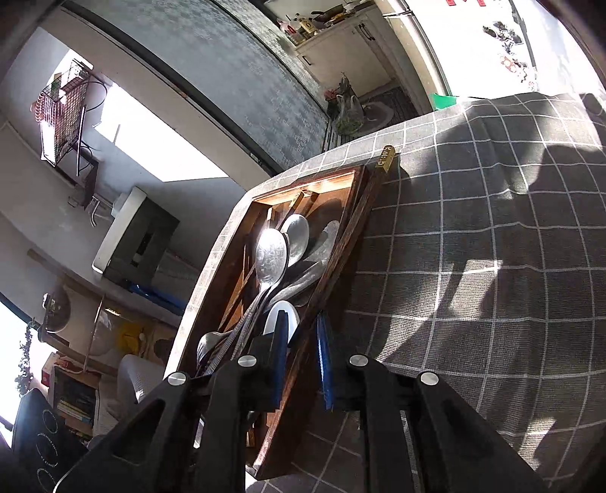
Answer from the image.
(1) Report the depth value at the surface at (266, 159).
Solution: 839mm
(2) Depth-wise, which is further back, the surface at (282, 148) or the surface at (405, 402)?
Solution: the surface at (282, 148)
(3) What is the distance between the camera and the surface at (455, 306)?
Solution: 120mm
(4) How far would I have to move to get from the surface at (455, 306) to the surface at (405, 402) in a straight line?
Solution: 82mm
